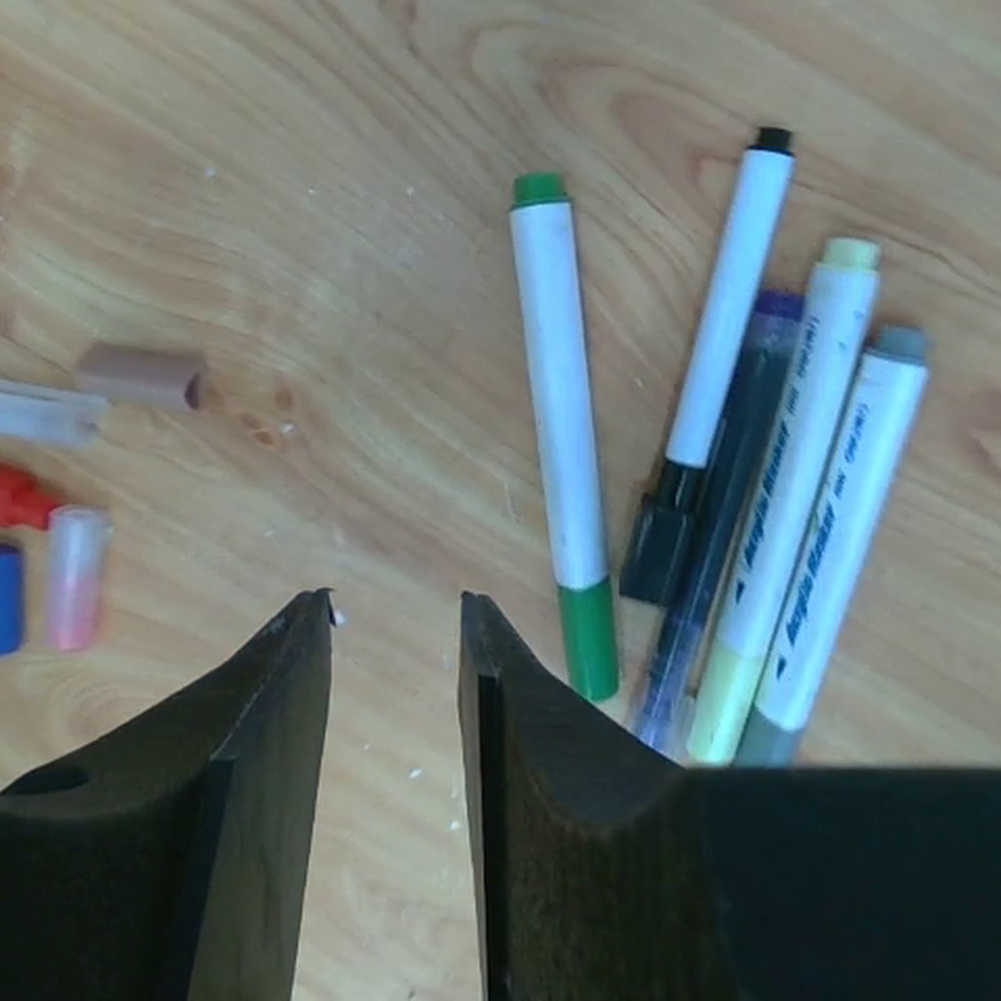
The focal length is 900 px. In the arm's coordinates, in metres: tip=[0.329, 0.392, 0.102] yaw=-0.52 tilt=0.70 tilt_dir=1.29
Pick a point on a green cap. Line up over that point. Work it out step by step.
Green cap: at (539, 188)
Spot straight below the gripper: (466, 516)
Offset right in the image ≈ 0.018 m
Offset up in the image ≈ 0.076 m
Image right, in the arm's axes = (cos(yaw), sin(yaw)) = (cos(-0.52), sin(-0.52)) = (0.868, -0.497)
Image up, in the arm's axes = (-sin(yaw), cos(yaw)) = (0.497, 0.868)
Move = offset right · image right + offset up · image up = 0.018 · (0.868, -0.497) + 0.076 · (0.497, 0.868) = (0.053, 0.057) m
Target = tip + move = (0.329, 0.392) + (0.053, 0.057) = (0.382, 0.449) m
Length of the move = √(0.053² + 0.057²) = 0.078 m
Already lined up (within 0.02 m)? 0.078 ≥ 0.02, so no
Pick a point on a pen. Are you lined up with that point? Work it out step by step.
Pen: at (545, 255)
Spot straight below the gripper: (466, 516)
Offset right in the image ≈ 0.019 m
Offset up in the image ≈ 0.062 m
Image right, in the arm's axes = (cos(yaw), sin(yaw)) = (cos(-0.52), sin(-0.52)) = (0.868, -0.497)
Image up, in the arm's axes = (-sin(yaw), cos(yaw)) = (0.497, 0.868)
Move = offset right · image right + offset up · image up = 0.019 · (0.868, -0.497) + 0.062 · (0.497, 0.868) = (0.047, 0.044) m
Target = tip + move = (0.329, 0.392) + (0.047, 0.044) = (0.376, 0.436) m
Length of the move = √(0.047² + 0.044²) = 0.064 m
Lined up (within 0.02 m)? 0.064 ≥ 0.02, so no
